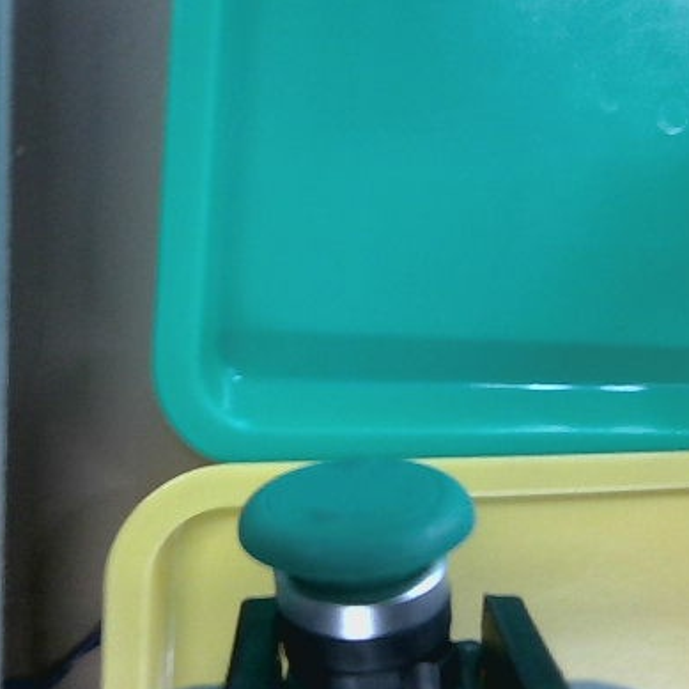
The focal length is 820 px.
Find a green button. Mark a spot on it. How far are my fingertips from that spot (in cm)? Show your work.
Where the fingertips would meet: pixel (382, 653), depth ≈ 16.0 cm
Green button: pixel (349, 526), depth ≈ 14.0 cm
Forward = object depth - fingertip depth = 14.0 - 16.0 = -2.0 cm
Right of the fingertips ≈ -0.7 cm
Down from the fingertips ≈ -2.9 cm
Distance = √(forward² + right² + down²) = √((-2.0)² + (-0.7)² + (-2.9)²) = 3.6 cm
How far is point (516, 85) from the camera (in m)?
0.296
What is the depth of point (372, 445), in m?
0.275
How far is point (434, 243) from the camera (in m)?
0.298
